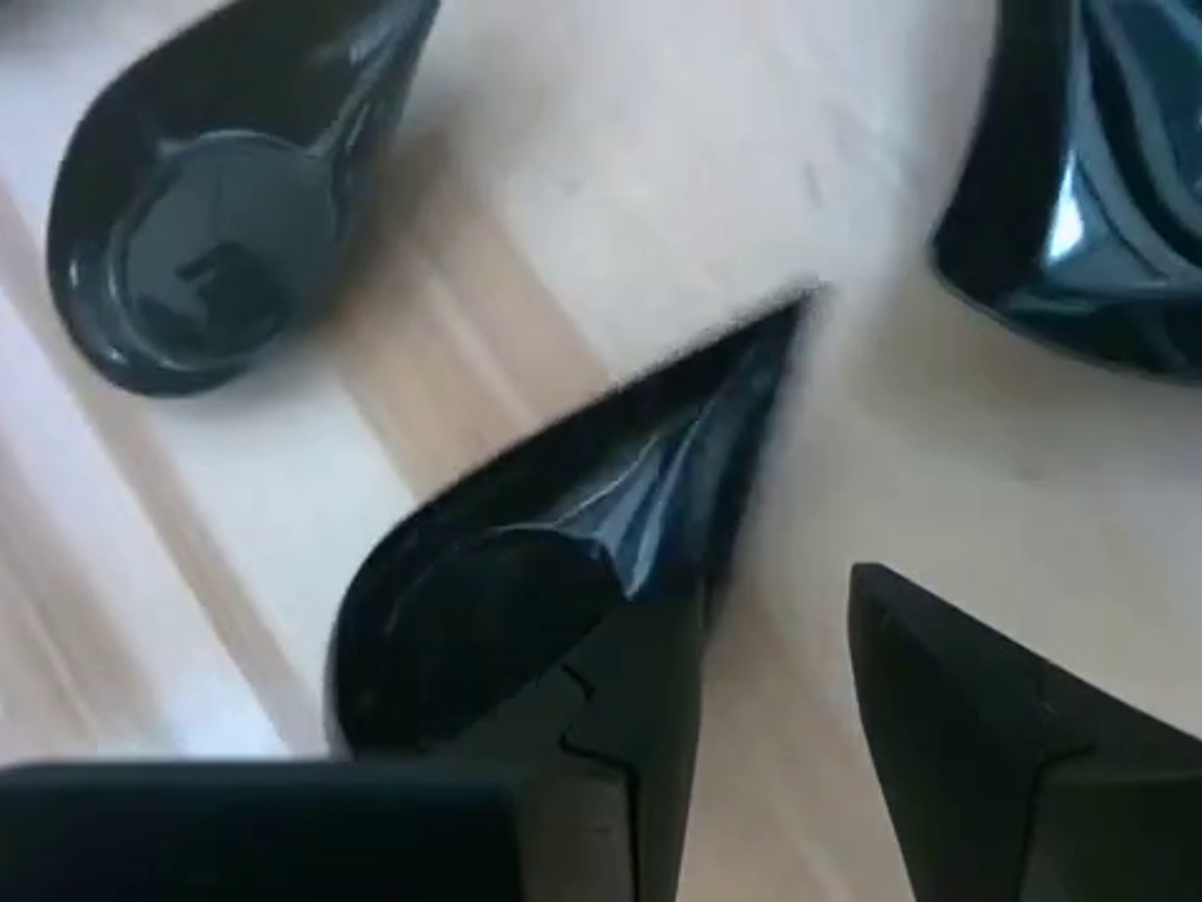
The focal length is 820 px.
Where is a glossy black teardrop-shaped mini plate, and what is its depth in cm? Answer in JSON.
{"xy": [229, 141], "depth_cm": 12.3}
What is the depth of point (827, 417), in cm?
12.5
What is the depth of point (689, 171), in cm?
12.5
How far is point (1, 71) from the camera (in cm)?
14.2
